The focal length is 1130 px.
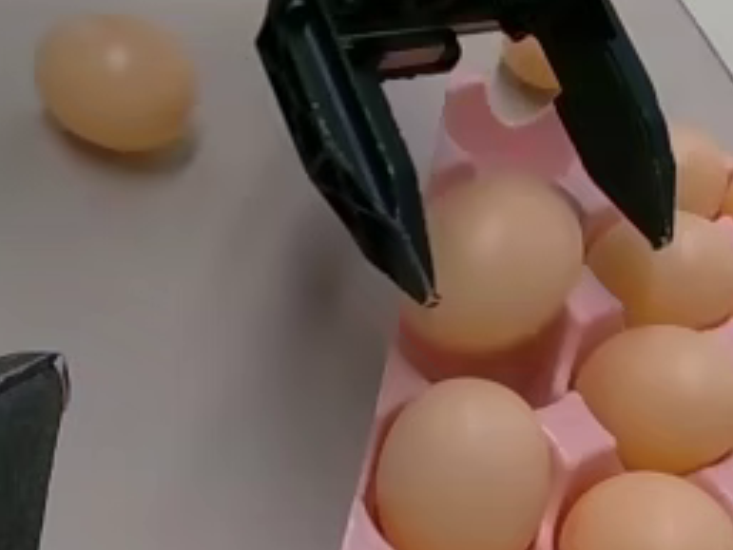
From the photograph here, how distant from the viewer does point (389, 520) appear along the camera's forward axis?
0.821 ft

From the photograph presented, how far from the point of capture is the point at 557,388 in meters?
0.29

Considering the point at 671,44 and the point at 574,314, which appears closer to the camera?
the point at 574,314

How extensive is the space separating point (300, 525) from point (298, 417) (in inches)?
1.27

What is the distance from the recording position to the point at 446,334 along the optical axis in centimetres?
27.8

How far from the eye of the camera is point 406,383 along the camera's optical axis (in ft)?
0.88

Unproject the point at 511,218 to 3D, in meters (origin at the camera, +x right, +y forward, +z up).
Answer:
(0.036, 0.284, 0.014)

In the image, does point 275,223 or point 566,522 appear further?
point 275,223

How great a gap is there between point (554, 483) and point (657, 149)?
0.09 m

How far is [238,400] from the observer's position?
29.7cm

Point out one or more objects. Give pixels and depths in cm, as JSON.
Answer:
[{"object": "egg", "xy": [500, 257], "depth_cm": 27.7}]

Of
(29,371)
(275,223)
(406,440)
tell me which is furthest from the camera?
(275,223)

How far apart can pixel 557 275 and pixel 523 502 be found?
0.06 meters

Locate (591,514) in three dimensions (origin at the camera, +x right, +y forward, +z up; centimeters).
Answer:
(5.1, 25.3, -5.4)

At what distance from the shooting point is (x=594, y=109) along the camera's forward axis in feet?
0.98

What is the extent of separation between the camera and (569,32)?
30.0cm

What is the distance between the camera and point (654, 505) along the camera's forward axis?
0.816 ft

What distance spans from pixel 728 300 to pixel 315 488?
0.409 ft
